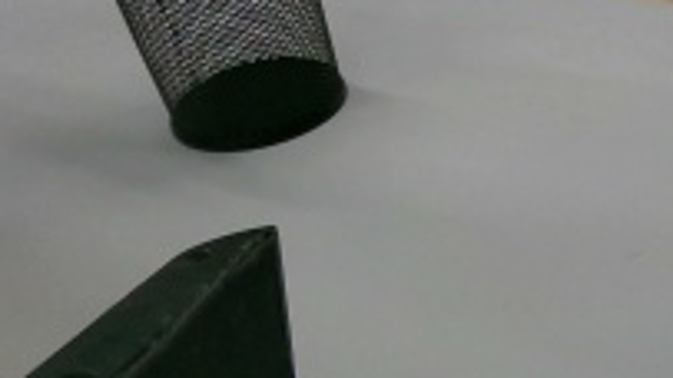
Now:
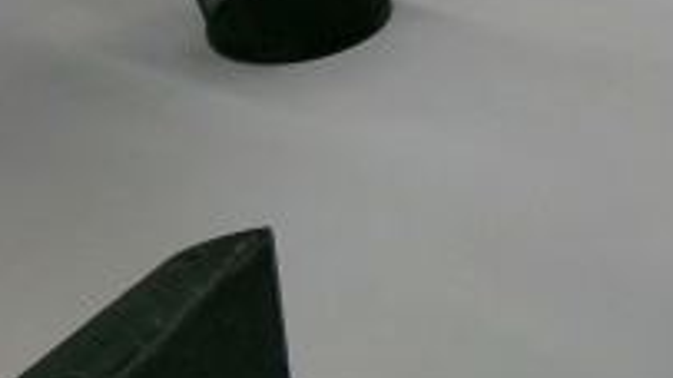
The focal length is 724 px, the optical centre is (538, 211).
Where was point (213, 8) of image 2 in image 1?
[176, 101]
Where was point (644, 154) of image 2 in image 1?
[587, 216]
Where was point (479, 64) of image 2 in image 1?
[430, 140]
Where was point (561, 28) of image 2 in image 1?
[508, 102]
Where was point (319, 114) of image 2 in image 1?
[279, 196]
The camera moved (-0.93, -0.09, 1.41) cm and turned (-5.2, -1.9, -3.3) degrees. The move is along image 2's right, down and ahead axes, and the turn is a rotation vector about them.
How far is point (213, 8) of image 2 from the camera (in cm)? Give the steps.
Same point in image 1: (176, 101)
Lens distortion: small
With the camera's turn undone = (176, 101) rotated by (5.2, 1.9, 3.3) degrees = (208, 15)
Shift in y = 15 - 8 = 7 px, too small to triangulate
Depth by eye ≈ 29.2 cm
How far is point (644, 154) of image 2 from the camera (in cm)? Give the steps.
Same point in image 1: (587, 216)
Lens distortion: small
With the camera's turn undone = (587, 216) rotated by (5.2, 1.9, 3.3) degrees = (613, 154)
Shift in x = 613 - 644 = -31 px
Pixels from centre = 613 - 538 = 75 px
Depth = (focal length · move right - pixels from centre · move ahead) / shift = (724 · (-0.93) - 75 · 1.41) / (-31) = (-673.32 - 105.75) / (-31) = -779.07 / (-31) = 25.1 cm
